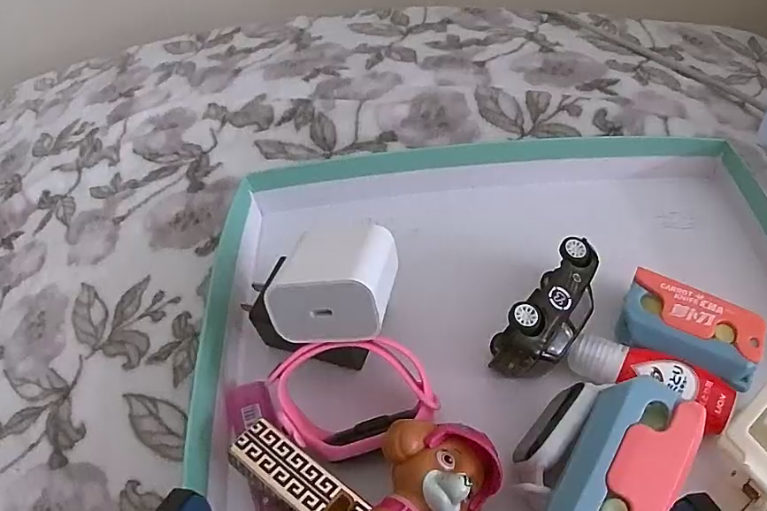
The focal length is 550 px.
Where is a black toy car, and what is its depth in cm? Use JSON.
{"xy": [545, 324], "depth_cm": 21.5}
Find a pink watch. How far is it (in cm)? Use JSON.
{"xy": [358, 439], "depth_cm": 20.9}
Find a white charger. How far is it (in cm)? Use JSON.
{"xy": [333, 284], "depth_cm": 18.5}
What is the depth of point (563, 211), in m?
0.292
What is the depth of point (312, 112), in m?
0.352
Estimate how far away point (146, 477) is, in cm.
22.2
